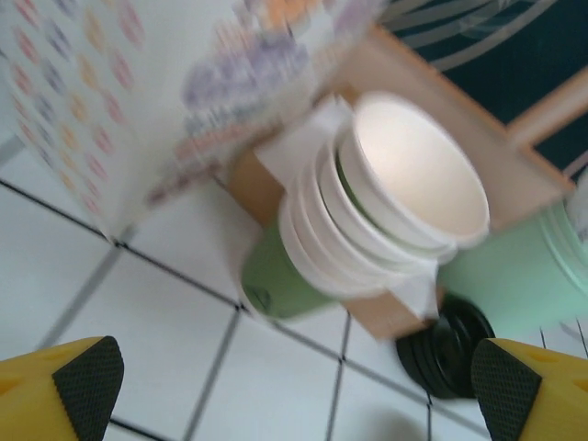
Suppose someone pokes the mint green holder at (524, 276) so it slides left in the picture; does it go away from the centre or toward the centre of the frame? Toward the centre.
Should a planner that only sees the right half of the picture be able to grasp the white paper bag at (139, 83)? No.
